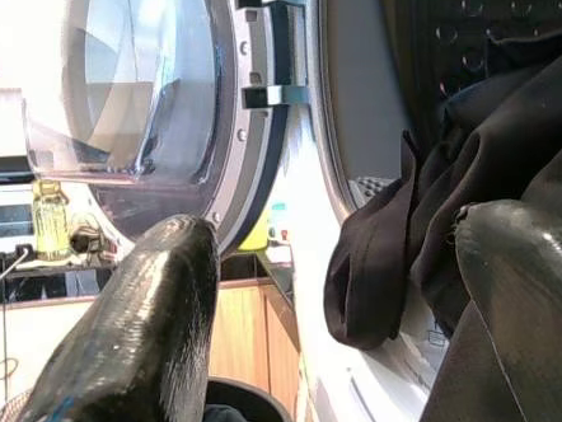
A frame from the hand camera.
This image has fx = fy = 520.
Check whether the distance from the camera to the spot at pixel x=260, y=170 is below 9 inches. no
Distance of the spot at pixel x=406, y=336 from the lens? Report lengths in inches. 11.0
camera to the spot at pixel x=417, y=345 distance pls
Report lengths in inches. 10.7
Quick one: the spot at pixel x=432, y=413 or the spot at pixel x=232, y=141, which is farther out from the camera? spot at pixel x=232, y=141
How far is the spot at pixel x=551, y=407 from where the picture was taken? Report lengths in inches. 2.8
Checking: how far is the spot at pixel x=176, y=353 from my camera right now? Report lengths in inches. 2.5
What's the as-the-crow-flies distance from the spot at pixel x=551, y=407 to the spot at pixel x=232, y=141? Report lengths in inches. 16.0
